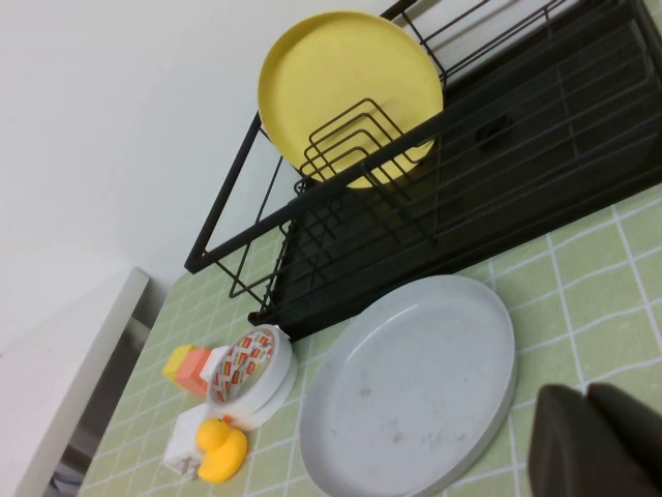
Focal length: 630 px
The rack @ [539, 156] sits 0.529 meters from the camera.
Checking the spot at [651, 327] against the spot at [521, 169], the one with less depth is the spot at [651, 327].
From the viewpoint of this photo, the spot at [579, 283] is 0.441 meters away.
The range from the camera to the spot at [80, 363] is 0.909 meters.
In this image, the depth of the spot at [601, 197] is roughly 0.465 meters.
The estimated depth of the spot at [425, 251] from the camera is 0.546 meters.
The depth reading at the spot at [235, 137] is 0.839 meters.
